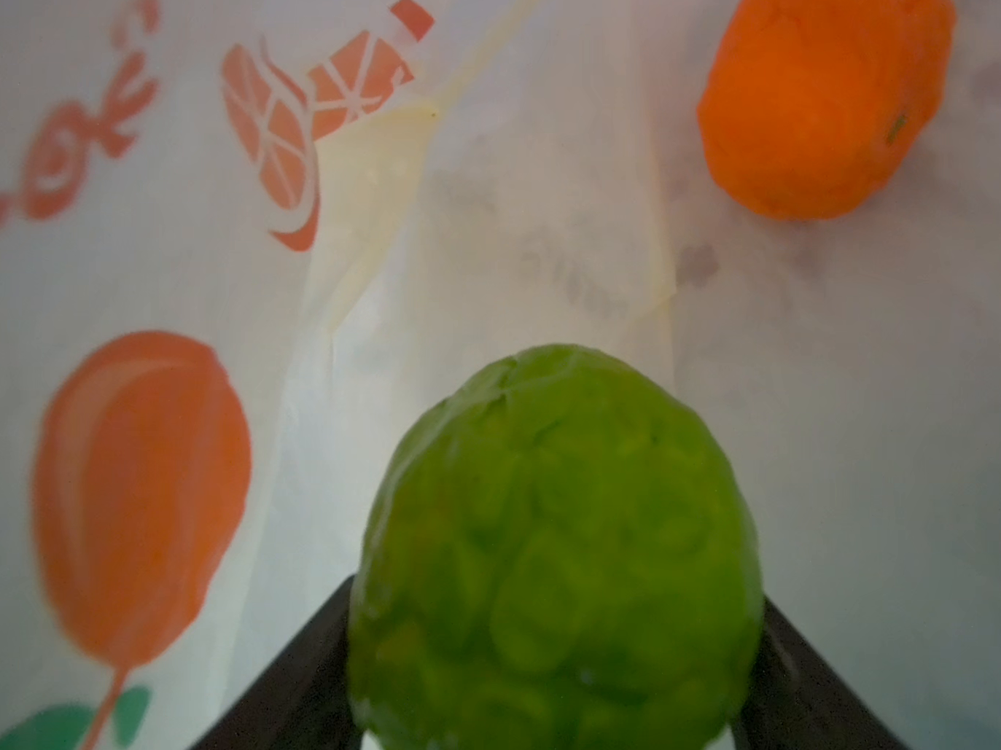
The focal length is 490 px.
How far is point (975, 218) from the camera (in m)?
0.154
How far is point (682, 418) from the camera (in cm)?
7.9
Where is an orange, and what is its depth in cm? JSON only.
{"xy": [830, 81], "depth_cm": 12.6}
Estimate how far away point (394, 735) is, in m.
0.066
